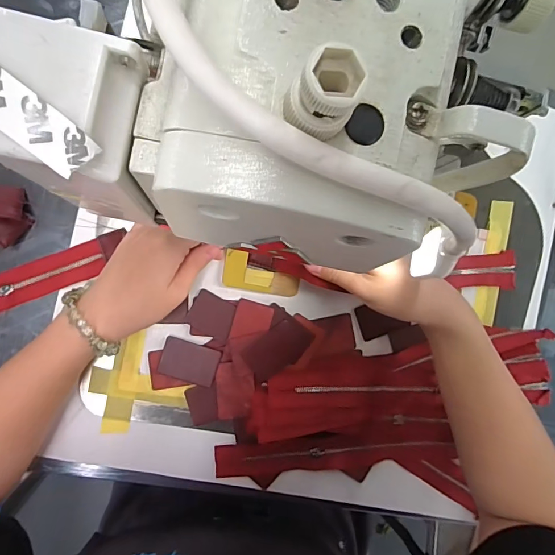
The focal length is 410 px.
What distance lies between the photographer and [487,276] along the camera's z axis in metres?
0.418

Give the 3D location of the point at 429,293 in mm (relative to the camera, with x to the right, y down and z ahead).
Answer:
(116, 12, 314)

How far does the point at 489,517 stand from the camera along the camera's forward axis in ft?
1.173

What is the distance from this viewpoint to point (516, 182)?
0.434 m

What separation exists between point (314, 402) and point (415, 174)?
28.0 cm

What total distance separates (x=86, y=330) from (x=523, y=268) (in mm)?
418

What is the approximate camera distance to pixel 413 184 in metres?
0.121

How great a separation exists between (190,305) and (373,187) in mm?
277

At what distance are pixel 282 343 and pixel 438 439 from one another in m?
0.185

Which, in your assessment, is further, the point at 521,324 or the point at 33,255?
the point at 521,324

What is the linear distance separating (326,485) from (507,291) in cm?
26.5

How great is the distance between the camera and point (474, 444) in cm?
34.3

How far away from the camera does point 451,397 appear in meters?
0.344

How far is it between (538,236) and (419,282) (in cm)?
20.8

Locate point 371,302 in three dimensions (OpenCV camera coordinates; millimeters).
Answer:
(75, 20, 328)

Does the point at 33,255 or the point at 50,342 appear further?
the point at 33,255

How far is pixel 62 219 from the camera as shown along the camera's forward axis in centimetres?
35.3

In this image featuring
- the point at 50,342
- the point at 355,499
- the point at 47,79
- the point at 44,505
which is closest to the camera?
the point at 47,79

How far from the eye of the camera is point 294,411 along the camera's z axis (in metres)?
0.368

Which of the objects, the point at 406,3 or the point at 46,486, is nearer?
the point at 406,3

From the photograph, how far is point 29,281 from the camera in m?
0.347

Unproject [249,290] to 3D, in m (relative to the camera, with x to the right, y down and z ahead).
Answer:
(-0.026, 0.012, 0.380)

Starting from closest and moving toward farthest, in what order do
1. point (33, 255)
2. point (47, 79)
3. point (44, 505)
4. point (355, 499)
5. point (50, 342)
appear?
point (47, 79)
point (50, 342)
point (33, 255)
point (355, 499)
point (44, 505)
